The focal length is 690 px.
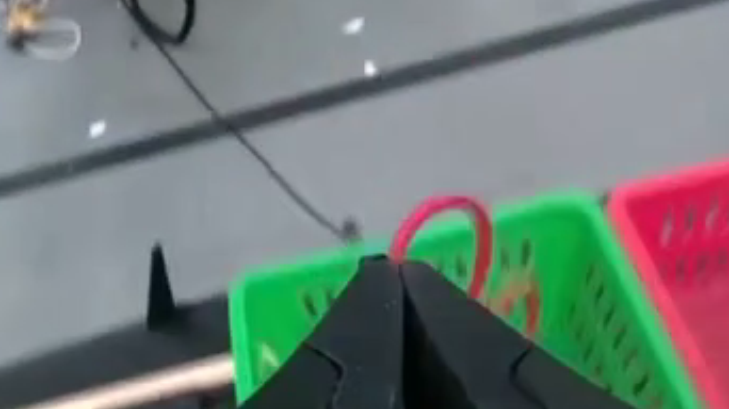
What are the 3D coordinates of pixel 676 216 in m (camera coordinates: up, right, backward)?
(-0.003, 0.095, -0.216)

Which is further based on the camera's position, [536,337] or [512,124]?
[512,124]

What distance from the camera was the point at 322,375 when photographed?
6.9cm

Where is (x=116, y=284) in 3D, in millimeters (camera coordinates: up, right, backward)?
(-172, -539, -1476)

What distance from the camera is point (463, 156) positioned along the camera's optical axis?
1519mm

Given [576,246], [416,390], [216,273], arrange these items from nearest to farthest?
1. [416,390]
2. [576,246]
3. [216,273]

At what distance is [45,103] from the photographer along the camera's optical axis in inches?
73.72

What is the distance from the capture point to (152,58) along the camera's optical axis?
1901mm

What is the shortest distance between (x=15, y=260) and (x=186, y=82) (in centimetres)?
62.1

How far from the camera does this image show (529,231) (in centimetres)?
21.4

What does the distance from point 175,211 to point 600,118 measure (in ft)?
3.17

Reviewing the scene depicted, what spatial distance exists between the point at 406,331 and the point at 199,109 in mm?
1740

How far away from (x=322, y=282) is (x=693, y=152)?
1.39 metres

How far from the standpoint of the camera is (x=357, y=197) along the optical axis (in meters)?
1.50

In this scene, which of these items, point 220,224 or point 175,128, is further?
point 175,128

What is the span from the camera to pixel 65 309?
4.791ft

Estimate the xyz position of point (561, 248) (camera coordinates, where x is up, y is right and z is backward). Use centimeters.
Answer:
(-1.3, 6.1, -21.9)

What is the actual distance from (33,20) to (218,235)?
115.2 cm

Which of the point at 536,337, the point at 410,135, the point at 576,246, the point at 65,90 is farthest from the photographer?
the point at 65,90

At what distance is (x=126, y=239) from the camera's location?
154.4cm

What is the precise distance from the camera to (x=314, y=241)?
145.3 centimetres

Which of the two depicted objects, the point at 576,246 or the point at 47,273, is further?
the point at 47,273

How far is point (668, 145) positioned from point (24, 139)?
1.58 meters
